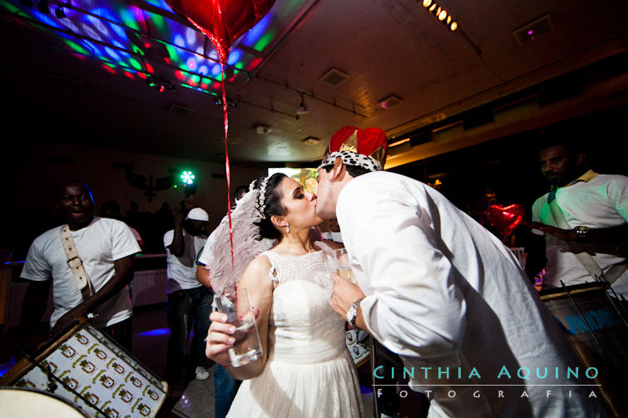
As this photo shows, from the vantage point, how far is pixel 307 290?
5.16 ft

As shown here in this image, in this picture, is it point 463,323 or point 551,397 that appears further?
point 551,397

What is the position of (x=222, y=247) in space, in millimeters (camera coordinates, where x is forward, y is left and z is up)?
(2256, 790, -330)

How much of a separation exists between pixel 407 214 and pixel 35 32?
703 centimetres

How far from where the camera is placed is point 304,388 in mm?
1432

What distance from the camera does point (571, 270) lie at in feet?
8.78

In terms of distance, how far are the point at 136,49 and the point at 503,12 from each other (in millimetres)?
6596

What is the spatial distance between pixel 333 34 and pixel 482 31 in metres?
2.75

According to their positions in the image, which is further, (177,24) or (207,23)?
(177,24)

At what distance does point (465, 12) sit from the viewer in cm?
438

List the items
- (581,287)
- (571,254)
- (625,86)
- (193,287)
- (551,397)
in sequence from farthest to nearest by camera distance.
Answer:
1. (625,86)
2. (193,287)
3. (571,254)
4. (581,287)
5. (551,397)

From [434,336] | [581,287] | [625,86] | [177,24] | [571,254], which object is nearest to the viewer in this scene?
[434,336]

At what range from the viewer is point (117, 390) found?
6.27 feet

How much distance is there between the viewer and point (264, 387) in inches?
57.2

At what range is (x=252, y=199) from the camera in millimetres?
2162

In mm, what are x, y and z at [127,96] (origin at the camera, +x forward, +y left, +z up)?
(6598, 4706, 2836)

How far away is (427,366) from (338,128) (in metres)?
8.49

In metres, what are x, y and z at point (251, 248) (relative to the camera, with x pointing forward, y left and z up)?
(2.26, 0.54, -0.34)

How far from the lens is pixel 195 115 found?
7.78 meters

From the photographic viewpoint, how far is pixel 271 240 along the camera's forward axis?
2.20 metres

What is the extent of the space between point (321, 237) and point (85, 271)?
2.32m

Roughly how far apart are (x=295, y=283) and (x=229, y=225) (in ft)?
3.37

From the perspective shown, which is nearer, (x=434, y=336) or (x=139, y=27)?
(x=434, y=336)
